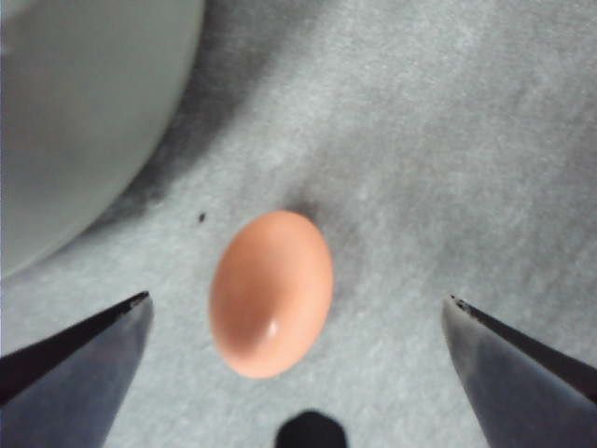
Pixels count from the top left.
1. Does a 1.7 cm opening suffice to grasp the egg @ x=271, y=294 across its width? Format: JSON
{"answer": false}
